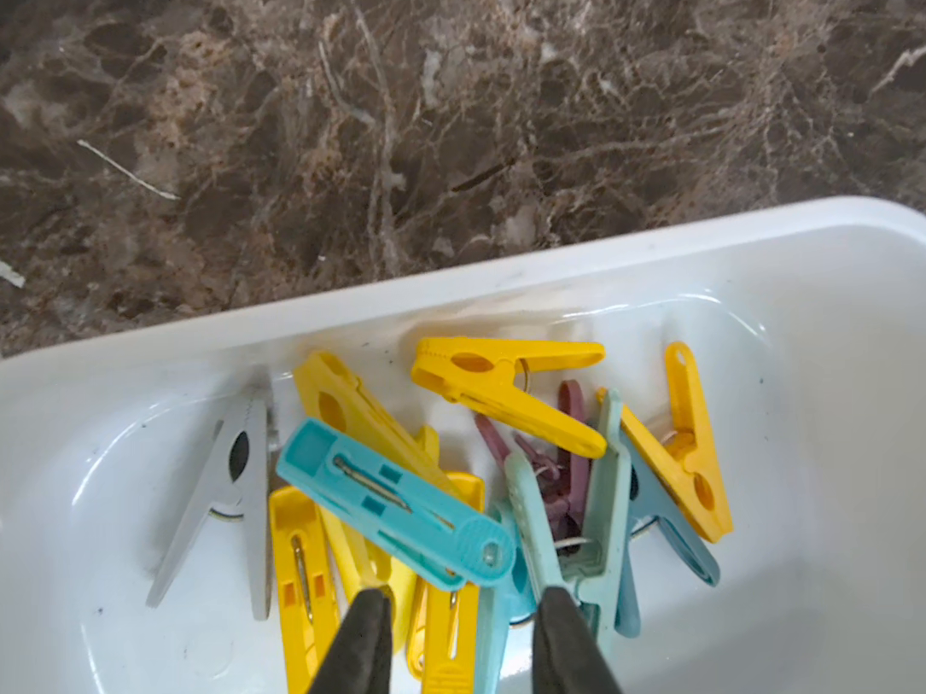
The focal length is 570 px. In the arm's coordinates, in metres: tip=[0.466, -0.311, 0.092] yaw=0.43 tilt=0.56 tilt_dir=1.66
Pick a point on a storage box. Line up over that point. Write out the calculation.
Storage box: at (890, 584)
Going straight down, the gripper lands at: (431, 554)
Error right in the image ≈ 0.140 m
Error up in the image ≈ -0.025 m
Image right, in the arm's axes = (cos(yaw), sin(yaw)) = (cos(0.43), sin(0.43)) = (0.909, 0.417)
Image up, in the arm's axes = (-sin(yaw), cos(yaw)) = (-0.417, 0.909)
Move = error right × image right + error up × image up = 0.140 × (0.909, 0.417) + (-0.025) × (-0.417, 0.909) = (0.138, 0.036) m
Target = tip + move = (0.466, -0.311) + (0.138, 0.036) = (0.604, -0.275) m
Distance to move = √(0.138² + 0.036²) = 0.143 m
Lined up to begin with (within 0.02 m)? 0.143 ≥ 0.02, so no
